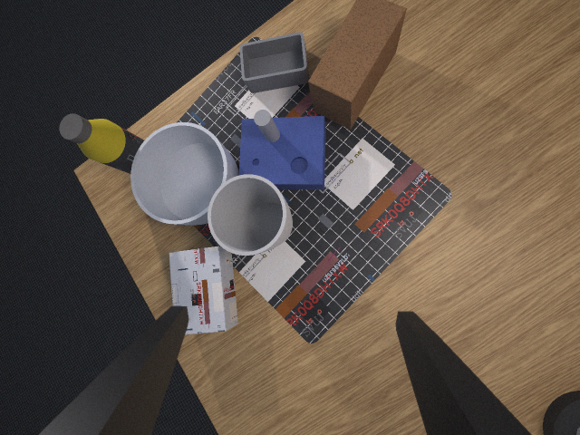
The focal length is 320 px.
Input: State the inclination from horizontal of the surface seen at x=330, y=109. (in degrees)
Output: 90°
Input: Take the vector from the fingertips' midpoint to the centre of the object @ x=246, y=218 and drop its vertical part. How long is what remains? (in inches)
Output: 4.1 inches
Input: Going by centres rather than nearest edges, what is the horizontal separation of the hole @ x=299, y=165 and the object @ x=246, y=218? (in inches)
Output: 3.3 inches
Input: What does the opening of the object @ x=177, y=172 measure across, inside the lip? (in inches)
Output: 4.9 inches
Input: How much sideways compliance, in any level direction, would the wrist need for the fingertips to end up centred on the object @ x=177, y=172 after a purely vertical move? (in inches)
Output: 9.0 inches
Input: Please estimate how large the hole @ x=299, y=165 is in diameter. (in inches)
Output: 0.9 inches
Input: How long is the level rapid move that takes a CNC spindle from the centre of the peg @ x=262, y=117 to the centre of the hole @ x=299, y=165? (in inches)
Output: 2.2 inches
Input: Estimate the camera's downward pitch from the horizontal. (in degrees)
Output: 78°
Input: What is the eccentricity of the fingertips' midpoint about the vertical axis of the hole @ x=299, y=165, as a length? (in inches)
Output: 5.4 inches
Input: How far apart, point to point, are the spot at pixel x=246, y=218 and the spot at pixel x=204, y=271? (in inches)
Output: 3.5 inches
